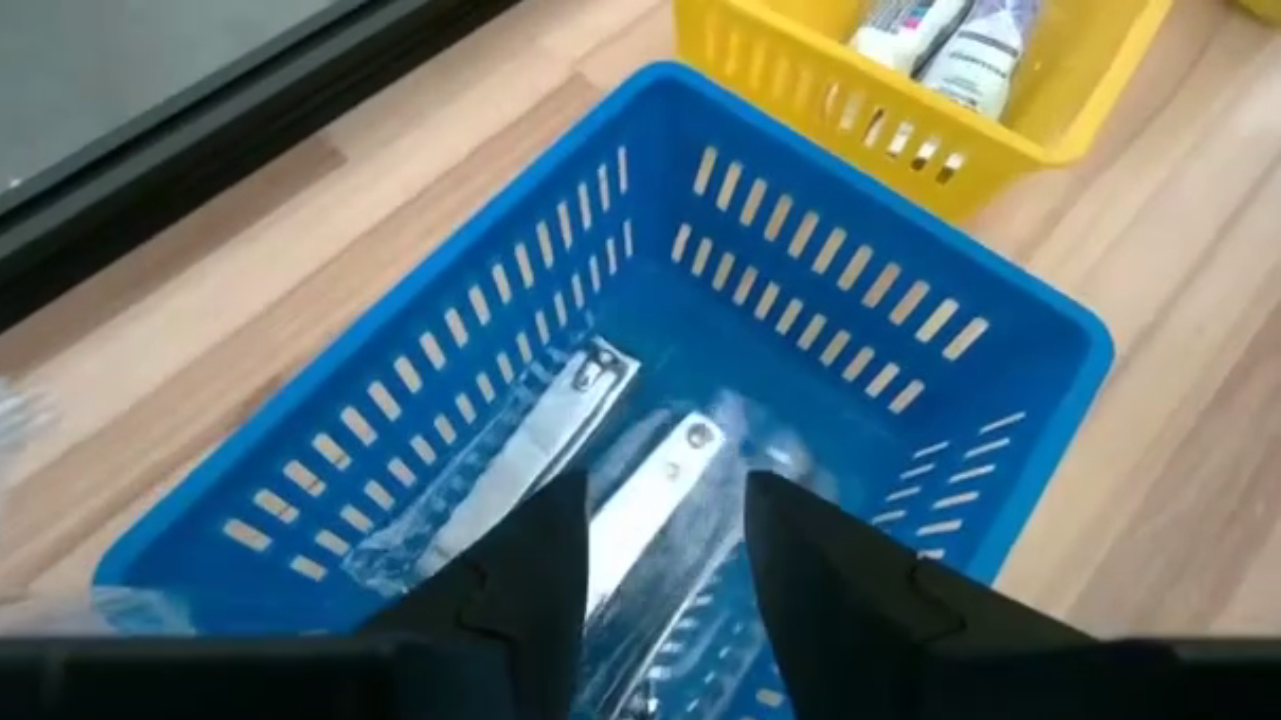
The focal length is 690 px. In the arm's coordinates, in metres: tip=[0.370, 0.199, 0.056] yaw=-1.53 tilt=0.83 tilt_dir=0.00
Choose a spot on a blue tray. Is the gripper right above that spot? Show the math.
Blue tray: at (985, 297)
Spot straight below the gripper: (644, 581)
Gap right in the picture ≈ 0.066 m
Gap up in the picture ≈ 0.046 m
Picture right, in the arm's axes = (cos(yaw), sin(yaw)) = (cos(-1.53), sin(-1.53)) = (0.041, -0.999)
Picture up, in the arm's axes = (-sin(yaw), cos(yaw)) = (0.999, 0.041)
Move = gap right · picture right + gap up · picture up = 0.066 · (0.041, -0.999) + 0.046 · (0.999, 0.041) = (0.049, -0.064) m
Target = tip + move = (0.370, 0.199) + (0.049, -0.064) = (0.419, 0.135) m
Distance to move = √(0.049² + (-0.064)²) = 0.081 m
Lined up (within 0.02 m)? 0.081 ≥ 0.02, so no
